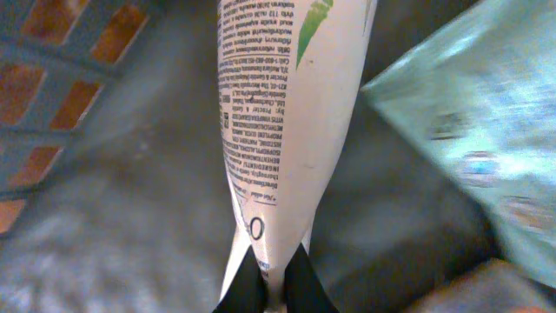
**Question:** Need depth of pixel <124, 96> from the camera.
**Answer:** Close to 13.5 centimetres.

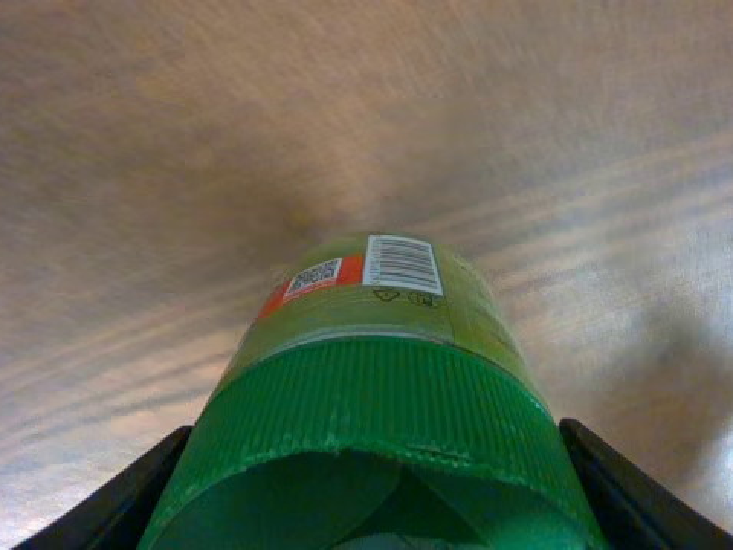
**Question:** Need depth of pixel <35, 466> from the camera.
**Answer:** Close to 18.7 centimetres.

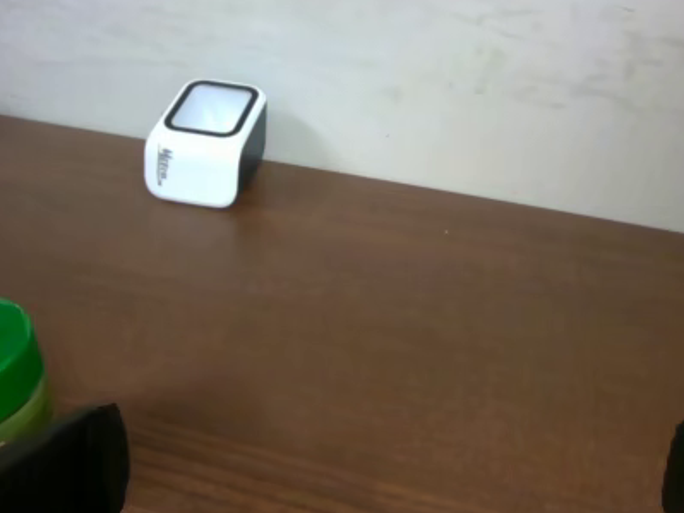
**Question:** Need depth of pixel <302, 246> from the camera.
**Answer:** Close to 49.5 centimetres.

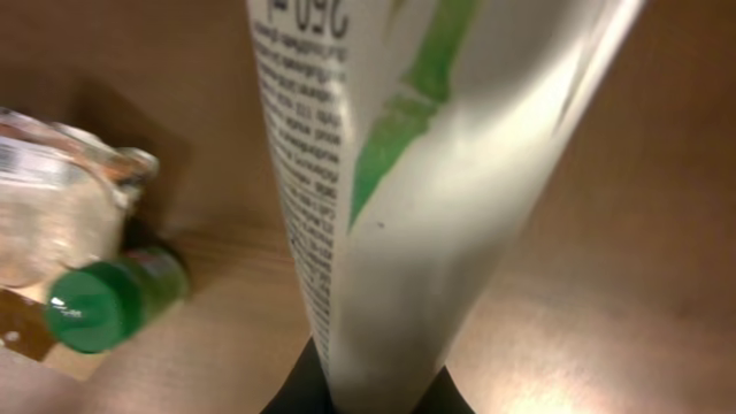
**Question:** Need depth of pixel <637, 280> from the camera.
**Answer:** Close to 28.8 centimetres.

